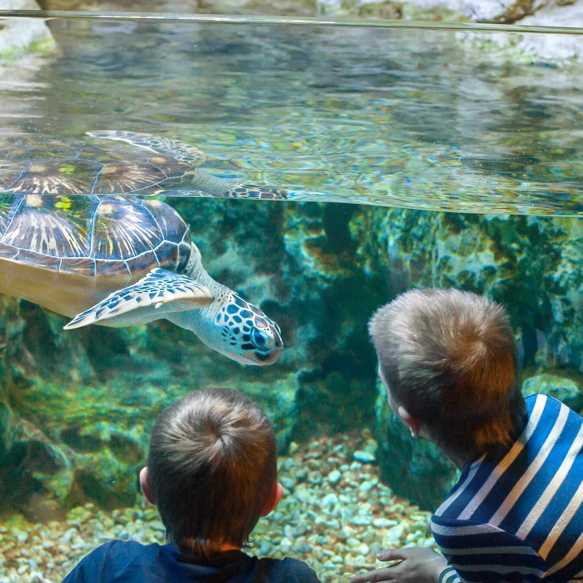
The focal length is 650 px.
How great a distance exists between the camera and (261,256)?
307cm

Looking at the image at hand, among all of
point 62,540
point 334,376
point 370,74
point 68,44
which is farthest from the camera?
point 68,44

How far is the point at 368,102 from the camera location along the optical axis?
3.08 m

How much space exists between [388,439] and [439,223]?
97 centimetres

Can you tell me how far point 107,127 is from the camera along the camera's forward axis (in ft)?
8.76

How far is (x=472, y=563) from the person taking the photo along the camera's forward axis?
4.50ft

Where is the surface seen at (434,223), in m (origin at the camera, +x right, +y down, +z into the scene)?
(0.62, -0.29, 2.79)

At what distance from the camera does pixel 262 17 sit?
209 cm

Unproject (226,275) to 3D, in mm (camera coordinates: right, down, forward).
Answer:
(-308, -76, 3161)

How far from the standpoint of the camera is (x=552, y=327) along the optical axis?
2.56m

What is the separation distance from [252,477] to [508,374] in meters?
0.57

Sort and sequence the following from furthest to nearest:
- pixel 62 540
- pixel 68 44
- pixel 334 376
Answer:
pixel 68 44, pixel 334 376, pixel 62 540

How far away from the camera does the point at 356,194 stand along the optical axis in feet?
8.58

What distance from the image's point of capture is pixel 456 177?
2.40 metres

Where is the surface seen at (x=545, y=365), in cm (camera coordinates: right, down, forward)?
(102, 29, 253)

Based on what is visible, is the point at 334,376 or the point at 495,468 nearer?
the point at 495,468

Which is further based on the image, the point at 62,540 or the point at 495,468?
the point at 62,540

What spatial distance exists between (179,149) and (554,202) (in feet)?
4.76

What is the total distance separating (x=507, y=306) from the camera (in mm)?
2641

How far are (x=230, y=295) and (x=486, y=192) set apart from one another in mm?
1223

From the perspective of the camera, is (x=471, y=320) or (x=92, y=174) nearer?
(x=471, y=320)

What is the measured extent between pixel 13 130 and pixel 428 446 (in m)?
2.07

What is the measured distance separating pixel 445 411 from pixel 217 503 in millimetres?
499
